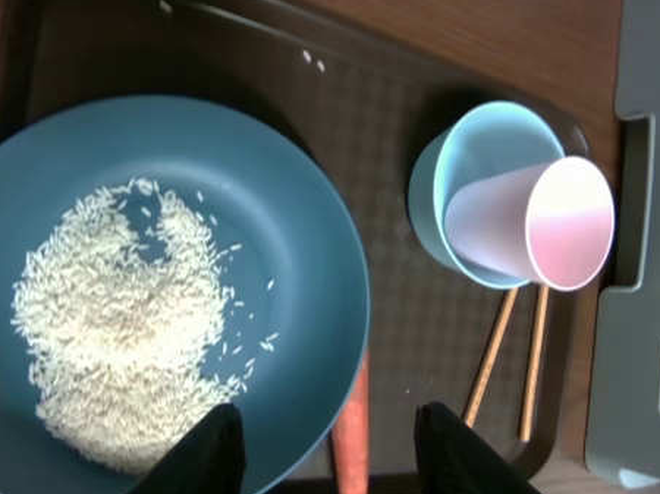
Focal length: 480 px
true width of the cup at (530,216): 6.8cm
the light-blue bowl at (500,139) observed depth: 32.5cm
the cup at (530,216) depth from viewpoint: 25.6cm
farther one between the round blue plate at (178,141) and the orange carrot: the orange carrot
